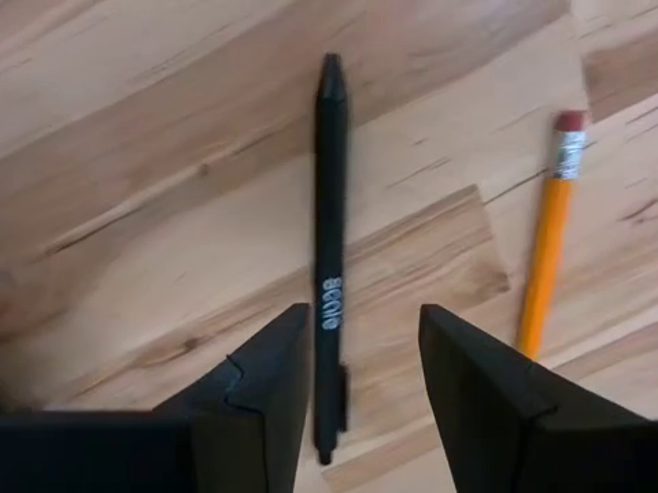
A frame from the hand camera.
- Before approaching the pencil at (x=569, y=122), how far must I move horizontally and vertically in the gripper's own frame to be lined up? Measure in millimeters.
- Right: 60 mm, then up: 46 mm.
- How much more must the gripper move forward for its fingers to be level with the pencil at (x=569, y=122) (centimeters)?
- 3.9 cm.
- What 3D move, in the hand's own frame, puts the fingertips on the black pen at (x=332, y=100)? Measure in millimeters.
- Left: 10 mm, then up: 53 mm, then forward: 27 mm.
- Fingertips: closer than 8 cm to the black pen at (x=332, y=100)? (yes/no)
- Yes.
